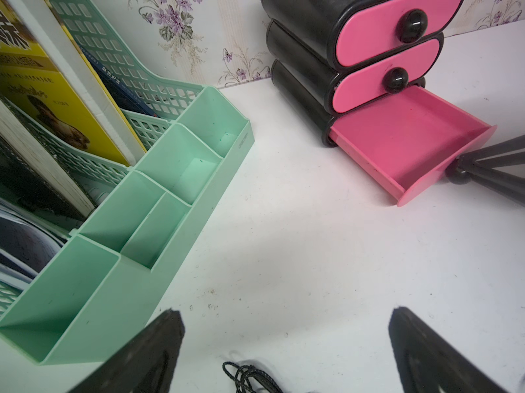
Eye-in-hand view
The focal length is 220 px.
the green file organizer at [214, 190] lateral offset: 10.1 centimetres left.
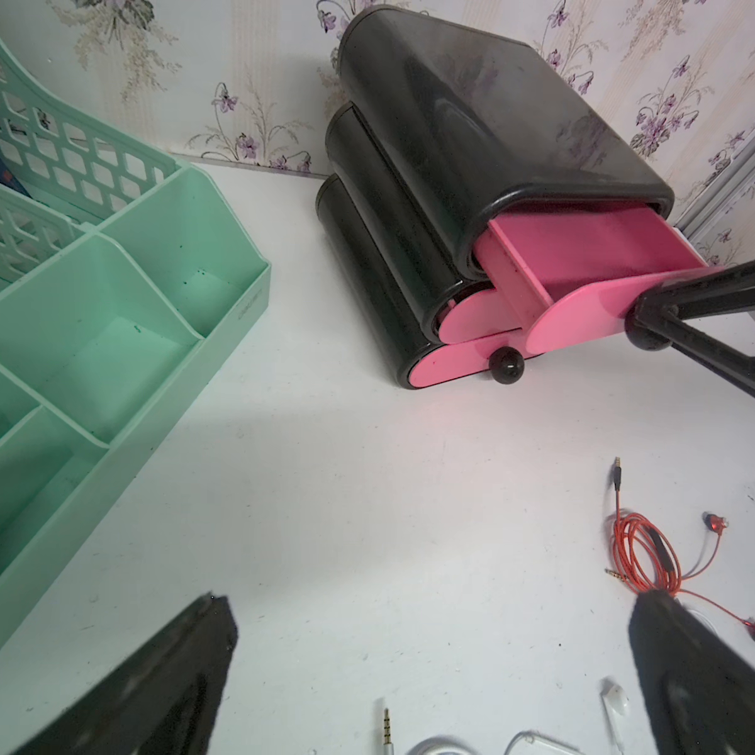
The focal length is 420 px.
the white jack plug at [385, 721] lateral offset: 2.6 centimetres left.
